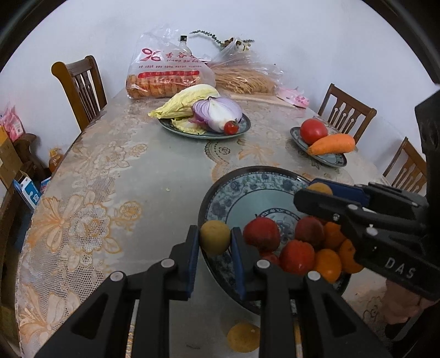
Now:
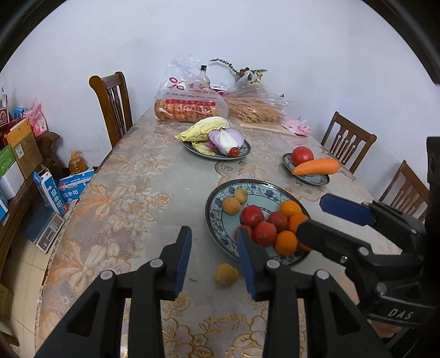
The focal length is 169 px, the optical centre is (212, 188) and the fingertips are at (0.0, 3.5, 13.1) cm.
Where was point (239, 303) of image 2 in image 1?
out of view
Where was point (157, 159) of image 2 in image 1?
[126, 148]
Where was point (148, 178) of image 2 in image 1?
[111, 178]
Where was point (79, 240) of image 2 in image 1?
[35, 285]
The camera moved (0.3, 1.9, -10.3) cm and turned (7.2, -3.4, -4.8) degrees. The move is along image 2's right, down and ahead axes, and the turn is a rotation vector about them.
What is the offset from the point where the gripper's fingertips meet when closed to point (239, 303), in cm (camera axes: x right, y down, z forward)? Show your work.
Match in image 1: out of view, so can't triangulate
Estimated depth ≈ 15.4 cm
Right of the camera ≈ 3.0 cm
Down from the camera ≈ 12.7 cm
From the fingertips = (right, down, depth) - fingertips = (3.0, 12.7, 15.4) - (0.0, 3.5, 13.1) = (3.0, 9.2, 2.3) cm
Between the fingers? no
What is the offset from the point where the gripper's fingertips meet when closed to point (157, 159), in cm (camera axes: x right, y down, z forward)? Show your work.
Match in image 1: (126, 148)
Lens distortion: too large to triangulate
Estimated depth ≈ 35.1 cm
Right of the camera ≈ -11.9 cm
Down from the camera ≈ -6.2 cm
From the fingertips = (right, down, depth) - fingertips = (-11.9, -6.2, 35.1) - (0.0, 3.5, 13.1) = (-11.9, -9.7, 22.0) cm
Between the fingers? no
